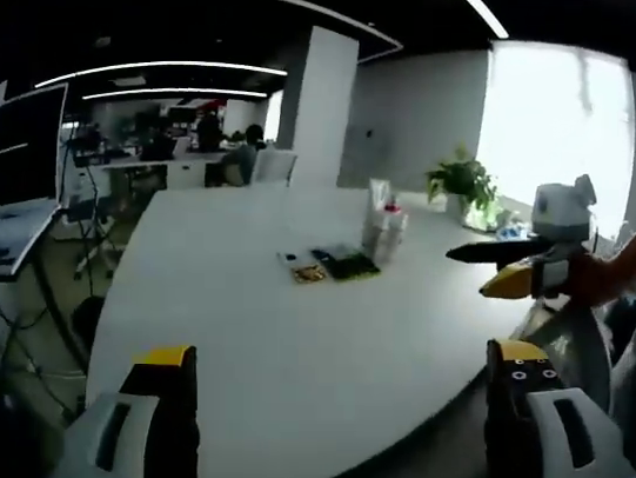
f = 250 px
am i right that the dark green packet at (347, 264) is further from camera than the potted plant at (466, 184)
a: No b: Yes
a: No
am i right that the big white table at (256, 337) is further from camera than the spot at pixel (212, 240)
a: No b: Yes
a: No
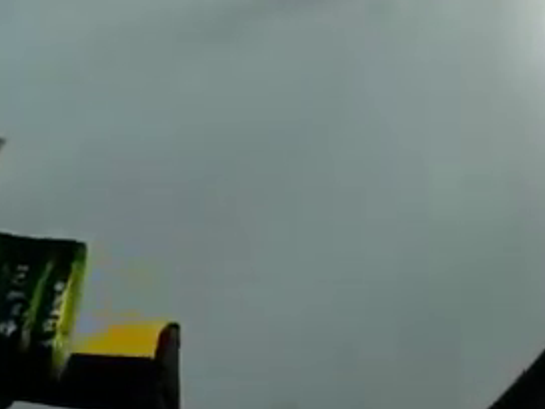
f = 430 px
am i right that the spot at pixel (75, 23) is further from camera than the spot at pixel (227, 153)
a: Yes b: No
a: Yes
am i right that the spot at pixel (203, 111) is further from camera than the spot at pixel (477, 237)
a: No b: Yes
b: Yes
